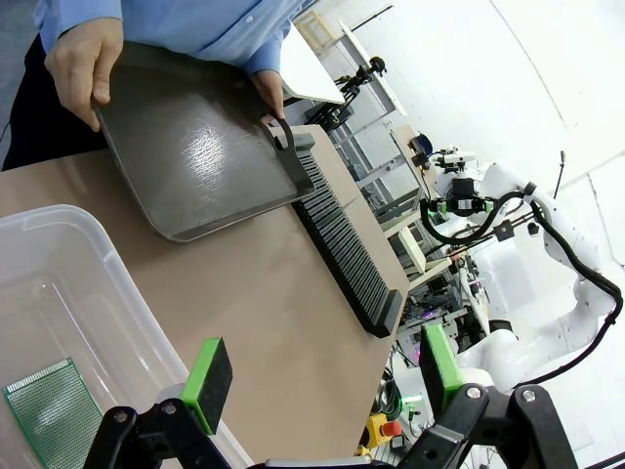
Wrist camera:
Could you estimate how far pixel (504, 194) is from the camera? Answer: 0.77 meters
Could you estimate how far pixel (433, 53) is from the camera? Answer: 3.53 meters
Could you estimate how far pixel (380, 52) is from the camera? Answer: 3.72 meters
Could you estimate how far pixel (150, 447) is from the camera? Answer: 0.09 meters
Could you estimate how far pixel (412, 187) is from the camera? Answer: 3.93 meters
